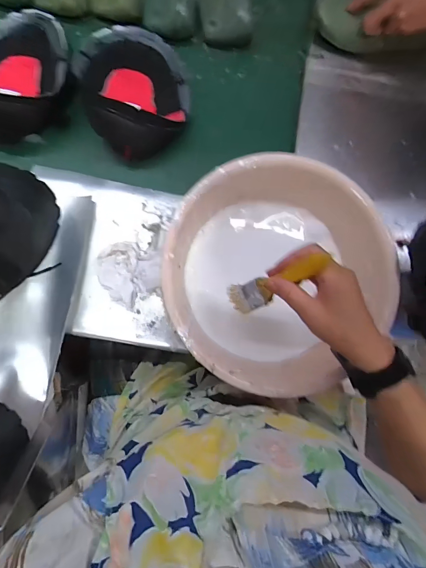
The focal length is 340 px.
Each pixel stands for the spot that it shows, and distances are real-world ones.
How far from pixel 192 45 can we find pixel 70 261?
0.473 meters

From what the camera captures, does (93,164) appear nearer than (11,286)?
No

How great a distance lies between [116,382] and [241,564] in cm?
41.2

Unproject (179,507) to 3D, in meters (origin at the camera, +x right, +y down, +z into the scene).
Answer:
(-0.022, 0.145, 0.225)

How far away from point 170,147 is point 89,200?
0.169m

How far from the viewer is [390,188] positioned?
676mm

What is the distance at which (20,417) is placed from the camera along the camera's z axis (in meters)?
0.481

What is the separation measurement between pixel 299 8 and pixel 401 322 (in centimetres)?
61.4

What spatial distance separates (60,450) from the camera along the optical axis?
0.511m

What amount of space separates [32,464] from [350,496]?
333 mm

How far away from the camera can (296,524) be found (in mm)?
253

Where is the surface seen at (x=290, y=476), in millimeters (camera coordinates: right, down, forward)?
(59, 148, 269)

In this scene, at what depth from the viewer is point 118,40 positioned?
0.588m

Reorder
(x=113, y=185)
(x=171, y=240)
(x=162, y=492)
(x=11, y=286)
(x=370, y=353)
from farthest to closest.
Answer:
1. (x=113, y=185)
2. (x=11, y=286)
3. (x=171, y=240)
4. (x=370, y=353)
5. (x=162, y=492)

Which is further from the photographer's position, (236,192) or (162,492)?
(236,192)

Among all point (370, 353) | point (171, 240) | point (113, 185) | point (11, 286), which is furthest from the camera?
point (113, 185)

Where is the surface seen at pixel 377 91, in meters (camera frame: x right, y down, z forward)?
(0.285, -0.335, 0.602)

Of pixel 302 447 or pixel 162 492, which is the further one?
pixel 302 447

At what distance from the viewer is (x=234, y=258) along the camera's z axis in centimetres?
55.3

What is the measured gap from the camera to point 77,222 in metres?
0.524

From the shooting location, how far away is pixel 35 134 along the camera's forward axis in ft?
1.870

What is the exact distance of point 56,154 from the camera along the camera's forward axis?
0.582 meters

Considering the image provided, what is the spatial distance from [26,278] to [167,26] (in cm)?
49.8
